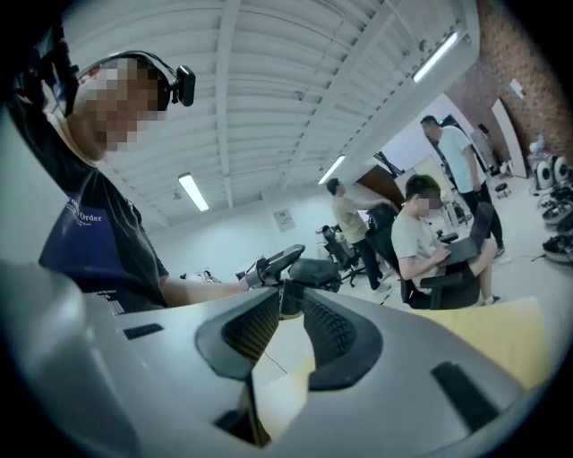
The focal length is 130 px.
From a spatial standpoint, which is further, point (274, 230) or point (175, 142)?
point (274, 230)

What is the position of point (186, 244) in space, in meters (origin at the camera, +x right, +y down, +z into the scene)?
(-2.553, 0.497, 2.915)

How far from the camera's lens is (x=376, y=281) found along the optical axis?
1569mm

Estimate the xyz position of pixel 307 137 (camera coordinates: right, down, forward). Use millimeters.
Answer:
(365, -1668, 2295)

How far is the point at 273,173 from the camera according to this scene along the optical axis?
10.825 feet

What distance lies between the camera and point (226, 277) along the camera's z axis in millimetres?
2961

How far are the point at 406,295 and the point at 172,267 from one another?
4159mm

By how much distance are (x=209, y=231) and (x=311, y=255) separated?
2.792 metres

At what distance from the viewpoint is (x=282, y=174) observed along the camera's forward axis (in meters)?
3.510

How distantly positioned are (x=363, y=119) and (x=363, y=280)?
3.386 m

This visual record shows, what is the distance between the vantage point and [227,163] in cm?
207.2

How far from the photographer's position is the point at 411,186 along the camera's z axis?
65.1cm

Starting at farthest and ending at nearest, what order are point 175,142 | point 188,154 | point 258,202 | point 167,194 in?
point 258,202
point 167,194
point 188,154
point 175,142

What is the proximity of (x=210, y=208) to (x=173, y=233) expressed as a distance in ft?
3.908

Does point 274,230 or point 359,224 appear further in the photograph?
point 274,230

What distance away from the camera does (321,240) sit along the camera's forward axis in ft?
8.306

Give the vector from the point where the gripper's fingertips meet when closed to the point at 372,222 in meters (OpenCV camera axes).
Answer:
(0.635, -0.073, 0.815)

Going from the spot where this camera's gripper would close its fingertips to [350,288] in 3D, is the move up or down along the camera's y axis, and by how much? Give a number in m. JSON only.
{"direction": "down", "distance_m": 1.102}

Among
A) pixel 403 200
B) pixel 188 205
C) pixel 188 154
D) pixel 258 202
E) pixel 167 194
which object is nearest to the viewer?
pixel 188 154

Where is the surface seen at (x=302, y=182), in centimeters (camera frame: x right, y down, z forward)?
(46.2, -143.4, 437.9)

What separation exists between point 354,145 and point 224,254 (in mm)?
4335

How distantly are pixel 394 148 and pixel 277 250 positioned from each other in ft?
21.638

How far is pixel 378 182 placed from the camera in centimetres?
512.6

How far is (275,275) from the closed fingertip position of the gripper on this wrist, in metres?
0.169

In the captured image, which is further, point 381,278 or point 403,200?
point 403,200

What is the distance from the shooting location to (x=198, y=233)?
3.093 metres

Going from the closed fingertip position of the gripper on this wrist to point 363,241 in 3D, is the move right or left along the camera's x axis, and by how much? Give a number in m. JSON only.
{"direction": "right", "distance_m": 0.972}
